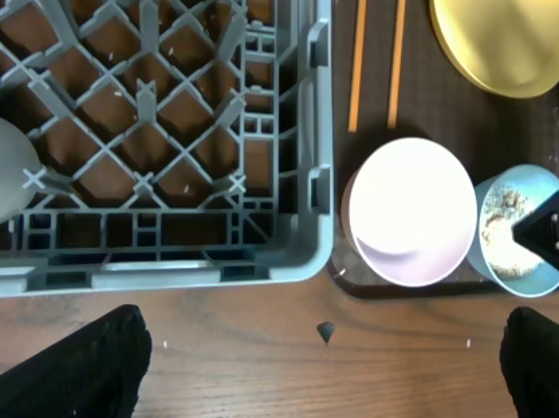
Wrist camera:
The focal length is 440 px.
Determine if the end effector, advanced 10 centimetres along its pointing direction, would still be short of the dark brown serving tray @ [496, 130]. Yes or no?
yes

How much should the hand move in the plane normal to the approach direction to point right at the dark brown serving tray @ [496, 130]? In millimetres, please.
right 182 millimetres, down 81 millimetres

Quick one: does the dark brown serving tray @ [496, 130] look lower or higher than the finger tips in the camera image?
higher

